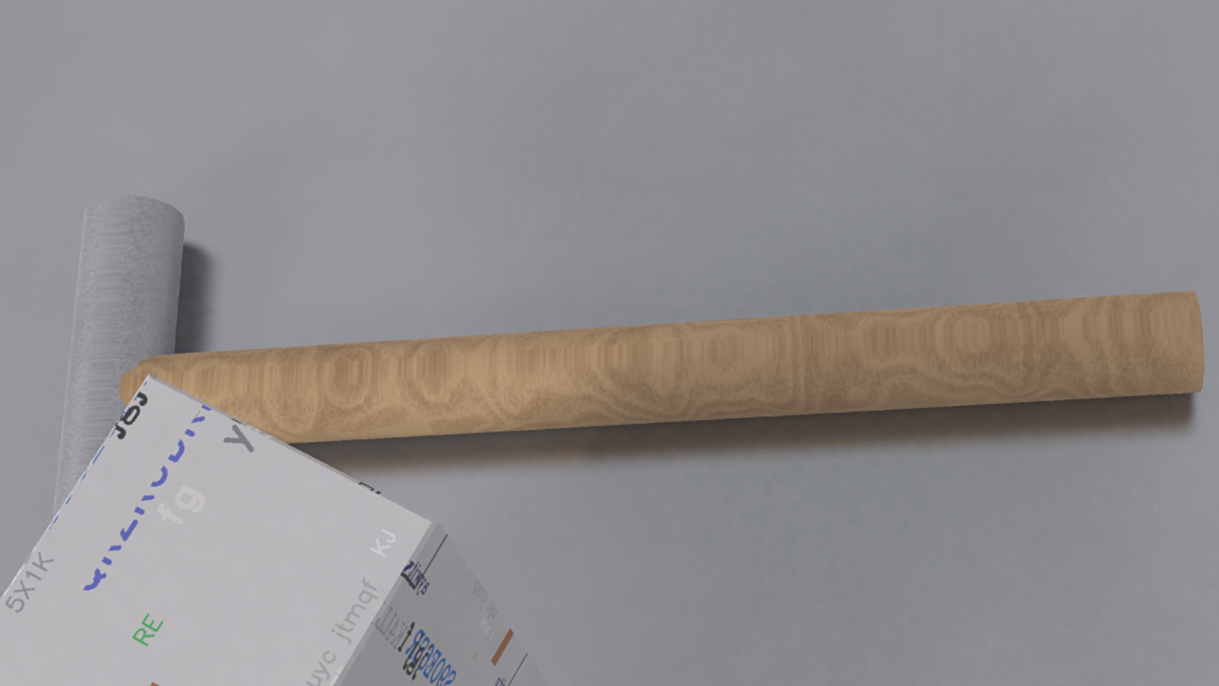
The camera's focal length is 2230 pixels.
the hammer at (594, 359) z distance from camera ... 55.7 cm
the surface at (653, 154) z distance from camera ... 60.6 cm
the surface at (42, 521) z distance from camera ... 59.0 cm
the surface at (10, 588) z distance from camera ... 41.4 cm
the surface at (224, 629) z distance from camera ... 40.4 cm
